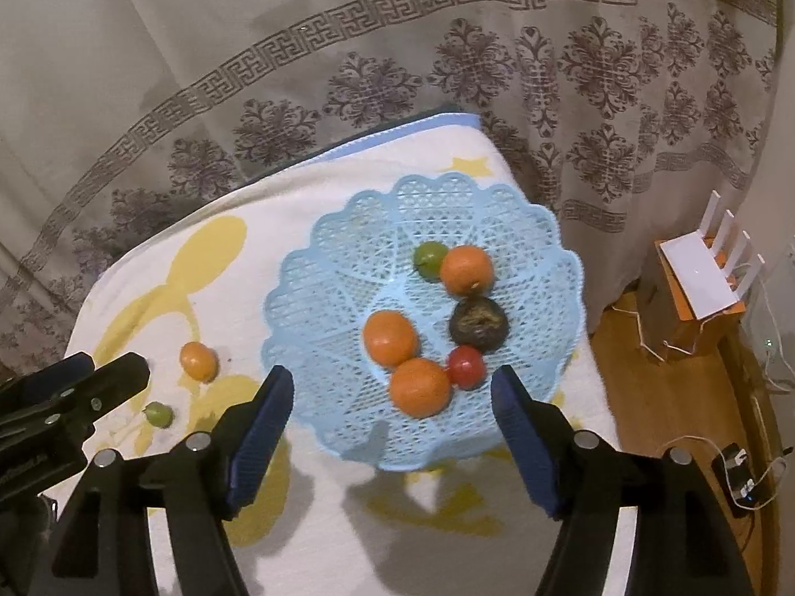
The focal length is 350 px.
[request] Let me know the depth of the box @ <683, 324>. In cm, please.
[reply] ~57.4 centimetres.
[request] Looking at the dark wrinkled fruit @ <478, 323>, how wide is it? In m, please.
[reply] ~0.040 metres.
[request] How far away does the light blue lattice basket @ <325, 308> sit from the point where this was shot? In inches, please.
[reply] ~10.8 inches.
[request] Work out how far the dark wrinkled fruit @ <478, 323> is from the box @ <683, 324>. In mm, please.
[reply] ~705 millimetres.
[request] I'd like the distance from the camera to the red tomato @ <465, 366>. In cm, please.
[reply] ~20.5 centimetres.
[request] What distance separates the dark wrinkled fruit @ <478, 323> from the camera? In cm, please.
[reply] ~21.9 centimetres.
